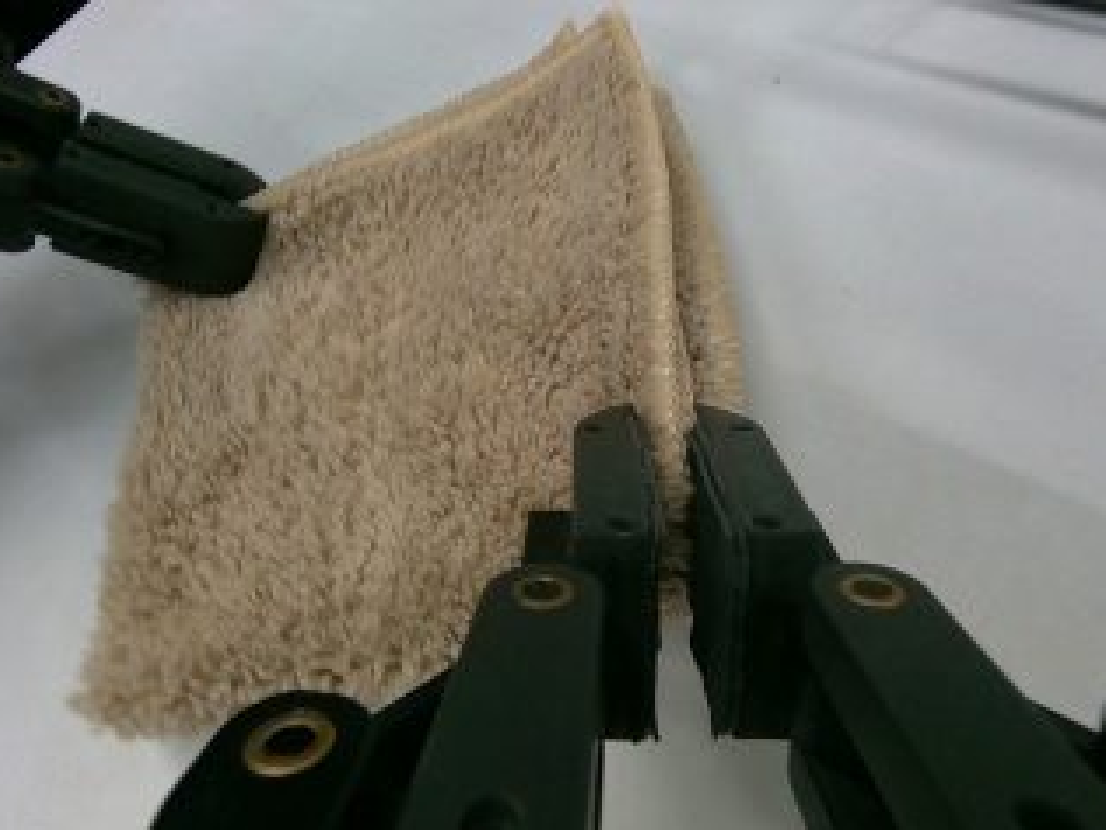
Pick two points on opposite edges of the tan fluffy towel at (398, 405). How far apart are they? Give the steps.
Real size ≈ 15.1 cm
Endpoints: (106, 564), (712, 236)
Size in pixels = √((712 - 106)² + (564 - 236)²) = 689 px
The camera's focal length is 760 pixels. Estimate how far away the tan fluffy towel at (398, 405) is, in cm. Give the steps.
Depth = focal length × real size / size in pixels = 760 × 15.1 / 689 = 16.7 cm
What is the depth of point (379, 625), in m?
0.121
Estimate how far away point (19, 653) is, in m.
0.172
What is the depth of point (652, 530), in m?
0.075
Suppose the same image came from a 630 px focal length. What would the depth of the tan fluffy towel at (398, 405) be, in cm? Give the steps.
Depth = focal length × real size / size in pixels = 630 × 15.1 / 689 = 13.8 cm
